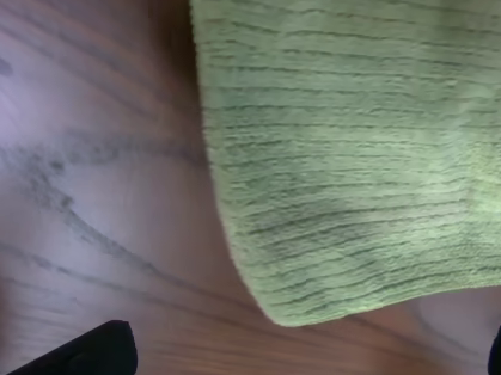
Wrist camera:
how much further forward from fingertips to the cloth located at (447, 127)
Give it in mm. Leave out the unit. 115
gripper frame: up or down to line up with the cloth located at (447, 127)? up
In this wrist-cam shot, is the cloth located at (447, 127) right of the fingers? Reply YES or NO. YES
